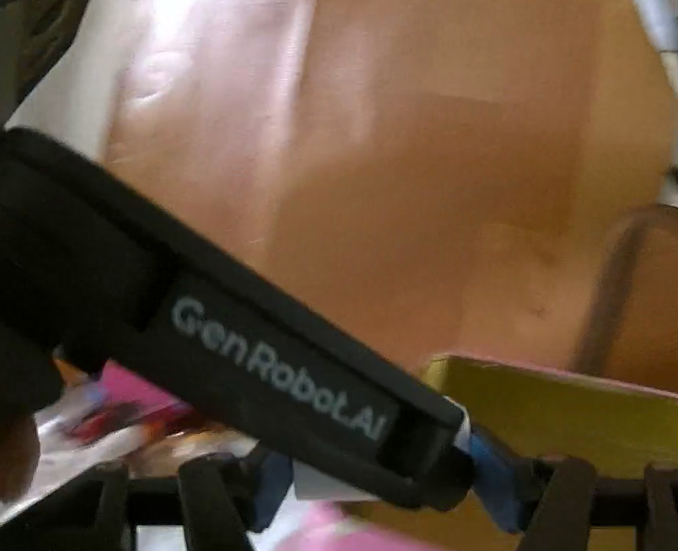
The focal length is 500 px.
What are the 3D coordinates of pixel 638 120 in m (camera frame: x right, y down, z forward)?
(0.285, -0.157, 0.408)

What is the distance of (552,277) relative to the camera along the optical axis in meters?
0.47

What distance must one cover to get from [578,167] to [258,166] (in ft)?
1.16

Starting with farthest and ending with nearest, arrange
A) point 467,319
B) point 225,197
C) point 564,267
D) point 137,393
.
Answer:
point 225,197 > point 467,319 > point 564,267 > point 137,393

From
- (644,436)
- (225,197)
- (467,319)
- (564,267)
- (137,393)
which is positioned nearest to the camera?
(137,393)

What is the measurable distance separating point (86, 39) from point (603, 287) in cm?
85.8

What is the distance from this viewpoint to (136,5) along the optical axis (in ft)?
2.18

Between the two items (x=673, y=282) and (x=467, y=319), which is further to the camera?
(x=467, y=319)

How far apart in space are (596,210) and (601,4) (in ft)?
0.73

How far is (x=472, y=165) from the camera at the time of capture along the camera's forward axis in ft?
1.57

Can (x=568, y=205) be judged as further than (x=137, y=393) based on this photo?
Yes

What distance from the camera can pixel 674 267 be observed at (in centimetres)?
39.8

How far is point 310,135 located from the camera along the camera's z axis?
0.55 metres

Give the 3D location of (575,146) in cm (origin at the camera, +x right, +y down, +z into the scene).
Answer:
(22.5, -12.9, 43.7)

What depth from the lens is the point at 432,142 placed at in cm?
49.3

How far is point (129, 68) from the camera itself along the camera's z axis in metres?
0.67

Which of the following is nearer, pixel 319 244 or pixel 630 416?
pixel 630 416

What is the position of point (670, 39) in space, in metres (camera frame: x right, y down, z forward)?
(0.276, -0.211, 0.326)

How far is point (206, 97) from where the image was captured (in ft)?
1.99

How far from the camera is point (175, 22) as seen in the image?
2.063ft

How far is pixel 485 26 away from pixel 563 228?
224mm

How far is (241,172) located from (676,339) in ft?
1.68

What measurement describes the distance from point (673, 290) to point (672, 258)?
0.03 meters
